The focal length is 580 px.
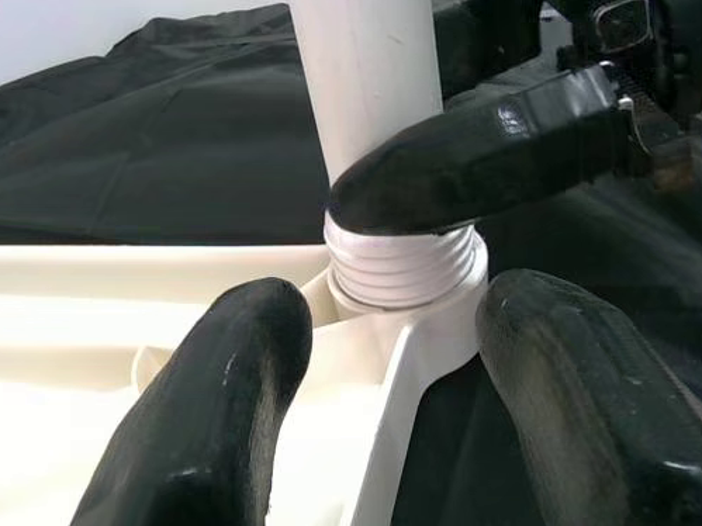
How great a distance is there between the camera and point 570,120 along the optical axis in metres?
0.120

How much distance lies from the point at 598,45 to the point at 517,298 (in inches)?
3.42

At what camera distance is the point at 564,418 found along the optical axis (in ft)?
0.220

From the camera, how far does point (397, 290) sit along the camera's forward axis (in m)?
0.167

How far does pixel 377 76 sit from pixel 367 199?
3.0 centimetres

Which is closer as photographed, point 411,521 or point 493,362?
point 493,362

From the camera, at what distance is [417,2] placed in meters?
0.136

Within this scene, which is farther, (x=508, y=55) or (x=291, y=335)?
(x=508, y=55)

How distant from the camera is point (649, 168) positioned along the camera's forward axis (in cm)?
12.4

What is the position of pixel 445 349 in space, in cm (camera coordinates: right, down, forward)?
(2.8, 2.6, 17.4)

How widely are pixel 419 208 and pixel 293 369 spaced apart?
0.057m

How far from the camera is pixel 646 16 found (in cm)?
13.2

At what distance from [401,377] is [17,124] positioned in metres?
0.365

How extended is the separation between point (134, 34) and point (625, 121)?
520 mm

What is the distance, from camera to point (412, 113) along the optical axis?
0.478 feet

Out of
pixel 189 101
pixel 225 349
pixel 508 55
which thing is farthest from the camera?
pixel 189 101

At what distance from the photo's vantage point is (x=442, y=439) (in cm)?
16.9

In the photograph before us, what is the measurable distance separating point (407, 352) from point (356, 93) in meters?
0.072

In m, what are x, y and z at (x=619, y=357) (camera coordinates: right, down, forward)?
(0.031, 0.011, 0.066)

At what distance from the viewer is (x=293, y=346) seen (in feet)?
0.300

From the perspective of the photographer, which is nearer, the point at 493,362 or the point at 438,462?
the point at 493,362

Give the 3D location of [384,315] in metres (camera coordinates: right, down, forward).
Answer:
(0.010, 0.016, 0.169)

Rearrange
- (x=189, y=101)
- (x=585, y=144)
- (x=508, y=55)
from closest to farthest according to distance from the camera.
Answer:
(x=585, y=144), (x=508, y=55), (x=189, y=101)
